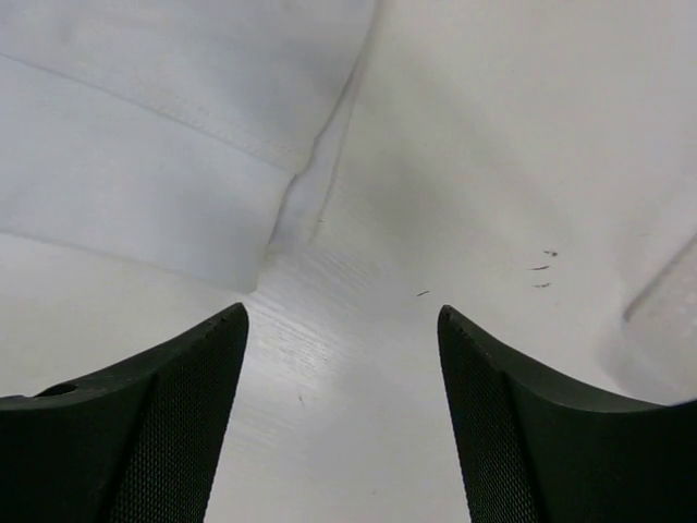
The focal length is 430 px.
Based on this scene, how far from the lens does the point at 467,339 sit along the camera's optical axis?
0.109m

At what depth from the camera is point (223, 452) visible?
26.3cm

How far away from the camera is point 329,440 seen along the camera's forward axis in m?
0.284

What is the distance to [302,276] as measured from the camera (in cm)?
22.6

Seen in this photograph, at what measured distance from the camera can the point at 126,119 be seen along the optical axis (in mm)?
168

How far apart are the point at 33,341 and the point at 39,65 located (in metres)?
0.125

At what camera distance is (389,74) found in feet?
0.640

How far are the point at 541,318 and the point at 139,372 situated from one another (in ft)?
0.874

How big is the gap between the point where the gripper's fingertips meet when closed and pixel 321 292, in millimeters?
86

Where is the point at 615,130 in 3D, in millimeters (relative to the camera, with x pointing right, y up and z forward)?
(148, 73, 242)

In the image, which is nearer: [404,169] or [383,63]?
[383,63]

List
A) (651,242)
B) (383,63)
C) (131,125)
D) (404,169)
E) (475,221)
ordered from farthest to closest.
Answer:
(651,242) > (475,221) > (404,169) > (383,63) > (131,125)

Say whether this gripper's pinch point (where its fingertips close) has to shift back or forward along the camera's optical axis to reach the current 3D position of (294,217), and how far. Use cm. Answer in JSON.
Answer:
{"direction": "forward", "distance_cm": 6.2}

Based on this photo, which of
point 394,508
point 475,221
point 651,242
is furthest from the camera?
point 394,508

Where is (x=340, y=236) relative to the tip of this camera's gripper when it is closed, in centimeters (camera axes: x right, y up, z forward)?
(-0.3, 3.0, 7.4)

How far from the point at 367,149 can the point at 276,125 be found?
0.149 feet

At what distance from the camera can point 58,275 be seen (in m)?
0.191

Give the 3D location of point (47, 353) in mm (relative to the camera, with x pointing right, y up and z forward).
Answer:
(-151, -46, 205)

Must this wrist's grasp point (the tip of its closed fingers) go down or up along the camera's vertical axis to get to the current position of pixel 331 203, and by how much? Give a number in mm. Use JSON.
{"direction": "up", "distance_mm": 47}

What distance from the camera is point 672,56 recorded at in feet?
0.761

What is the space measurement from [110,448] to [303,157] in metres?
0.152

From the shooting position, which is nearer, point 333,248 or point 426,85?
point 426,85

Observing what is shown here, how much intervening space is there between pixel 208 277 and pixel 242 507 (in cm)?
17.8

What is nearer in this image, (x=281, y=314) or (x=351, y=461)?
(x=281, y=314)

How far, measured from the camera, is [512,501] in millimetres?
77

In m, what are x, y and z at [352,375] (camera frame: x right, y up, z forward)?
(-0.004, -0.072, 0.265)

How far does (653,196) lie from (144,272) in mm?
304
